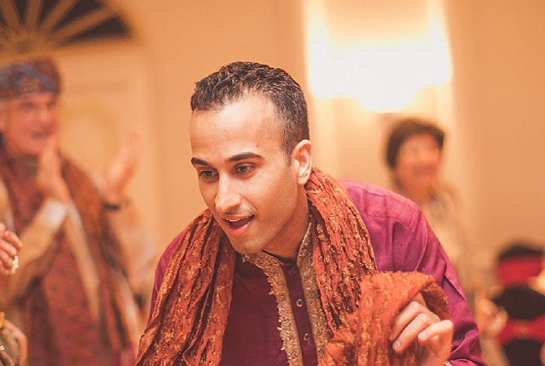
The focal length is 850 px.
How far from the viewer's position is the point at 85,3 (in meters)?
4.24

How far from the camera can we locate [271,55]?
10.6 feet

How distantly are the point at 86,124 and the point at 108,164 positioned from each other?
0.22 metres

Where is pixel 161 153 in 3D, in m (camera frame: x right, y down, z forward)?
(-0.51, -0.13, 3.87)

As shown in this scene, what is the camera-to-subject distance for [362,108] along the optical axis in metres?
3.93

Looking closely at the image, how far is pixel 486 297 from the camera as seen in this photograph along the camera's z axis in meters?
4.35

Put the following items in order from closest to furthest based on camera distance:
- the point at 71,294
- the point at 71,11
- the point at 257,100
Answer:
the point at 257,100, the point at 71,294, the point at 71,11

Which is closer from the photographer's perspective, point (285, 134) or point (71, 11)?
point (285, 134)

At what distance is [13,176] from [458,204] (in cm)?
221

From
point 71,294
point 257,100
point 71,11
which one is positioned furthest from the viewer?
point 71,11

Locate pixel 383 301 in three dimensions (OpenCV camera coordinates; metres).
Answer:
(0.24, 0.26, 1.84)

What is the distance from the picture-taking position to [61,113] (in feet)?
12.1

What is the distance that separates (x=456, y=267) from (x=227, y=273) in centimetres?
188

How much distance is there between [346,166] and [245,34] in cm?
78

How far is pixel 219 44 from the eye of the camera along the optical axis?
3736mm

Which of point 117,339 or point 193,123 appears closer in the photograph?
point 193,123

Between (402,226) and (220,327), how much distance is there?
0.53m

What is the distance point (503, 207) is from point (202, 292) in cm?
297

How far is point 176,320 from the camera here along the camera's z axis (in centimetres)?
211

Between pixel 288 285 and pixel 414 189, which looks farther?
pixel 414 189

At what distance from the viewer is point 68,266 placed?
349 centimetres

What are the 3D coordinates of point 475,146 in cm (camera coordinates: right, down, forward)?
(109, -20, 455)

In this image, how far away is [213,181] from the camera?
6.52 ft
